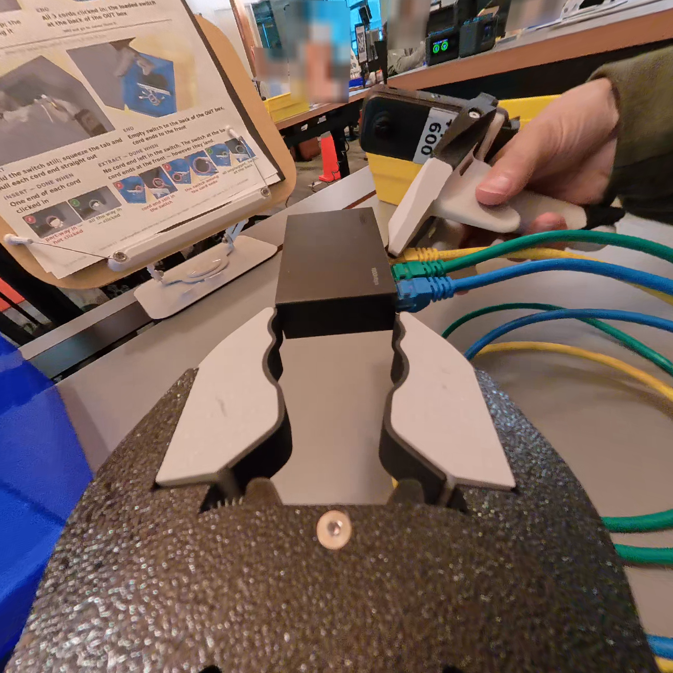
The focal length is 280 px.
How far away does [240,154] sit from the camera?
0.374 meters

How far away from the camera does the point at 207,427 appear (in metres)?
0.071

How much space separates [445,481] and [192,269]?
53.1cm

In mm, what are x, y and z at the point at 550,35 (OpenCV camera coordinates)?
(384, -539, 505)

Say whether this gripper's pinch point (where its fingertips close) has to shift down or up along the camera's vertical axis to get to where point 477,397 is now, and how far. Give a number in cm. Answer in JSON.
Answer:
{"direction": "down", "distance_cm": 2.8}

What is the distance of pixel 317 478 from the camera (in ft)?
0.634

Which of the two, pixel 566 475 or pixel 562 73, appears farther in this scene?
pixel 562 73

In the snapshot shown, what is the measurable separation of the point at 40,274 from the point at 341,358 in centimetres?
32.0

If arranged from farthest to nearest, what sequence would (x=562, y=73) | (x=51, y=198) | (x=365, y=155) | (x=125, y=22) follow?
(x=365, y=155)
(x=562, y=73)
(x=125, y=22)
(x=51, y=198)

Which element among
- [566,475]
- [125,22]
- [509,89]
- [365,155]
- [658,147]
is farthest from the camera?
[365,155]

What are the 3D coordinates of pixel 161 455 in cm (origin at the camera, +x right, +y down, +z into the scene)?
(-4.0, 2.7, 6.5)

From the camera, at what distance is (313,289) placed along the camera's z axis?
12.5 cm

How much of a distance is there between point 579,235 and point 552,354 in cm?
11.9

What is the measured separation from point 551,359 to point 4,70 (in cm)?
56.1

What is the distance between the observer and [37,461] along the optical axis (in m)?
0.175

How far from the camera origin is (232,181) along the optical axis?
14.44 inches

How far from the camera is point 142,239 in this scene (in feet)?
1.053

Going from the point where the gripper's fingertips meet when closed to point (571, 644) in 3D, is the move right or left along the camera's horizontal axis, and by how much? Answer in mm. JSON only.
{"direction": "right", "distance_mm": 32}

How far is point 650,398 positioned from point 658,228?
0.801ft

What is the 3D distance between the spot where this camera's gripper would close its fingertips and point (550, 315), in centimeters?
16.8

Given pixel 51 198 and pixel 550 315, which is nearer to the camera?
pixel 550 315

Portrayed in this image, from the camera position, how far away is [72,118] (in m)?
0.296

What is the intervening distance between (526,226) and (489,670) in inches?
8.11

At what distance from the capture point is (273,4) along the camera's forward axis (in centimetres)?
499.2

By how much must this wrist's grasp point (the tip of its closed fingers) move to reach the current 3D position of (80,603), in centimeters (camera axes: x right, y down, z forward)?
(-3.9, 5.2, -9.9)

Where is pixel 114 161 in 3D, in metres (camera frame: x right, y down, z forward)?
(-0.245, -0.194, 0.312)
